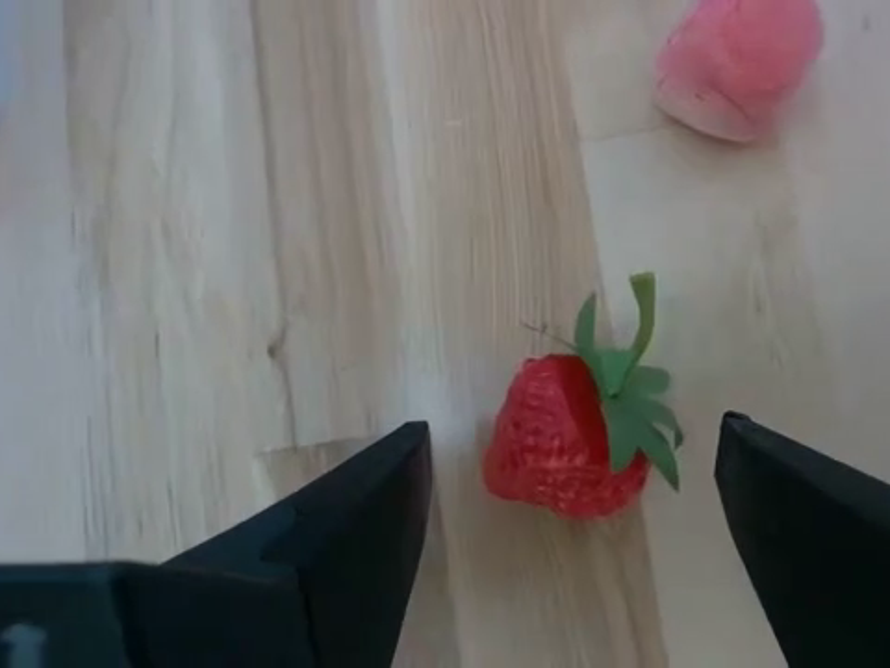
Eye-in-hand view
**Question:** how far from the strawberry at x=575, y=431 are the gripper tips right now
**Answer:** around 0.3 centimeters

